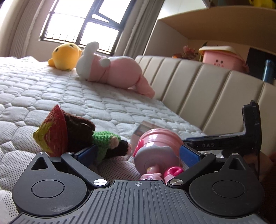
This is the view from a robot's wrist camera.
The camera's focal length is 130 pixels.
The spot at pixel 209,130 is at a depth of 51.9 cm.
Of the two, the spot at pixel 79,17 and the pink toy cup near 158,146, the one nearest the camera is the pink toy cup near 158,146.
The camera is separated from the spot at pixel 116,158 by 19.4 cm.
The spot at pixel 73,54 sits 74.0 cm from the camera.
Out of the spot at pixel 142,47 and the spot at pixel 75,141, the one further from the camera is the spot at pixel 142,47.
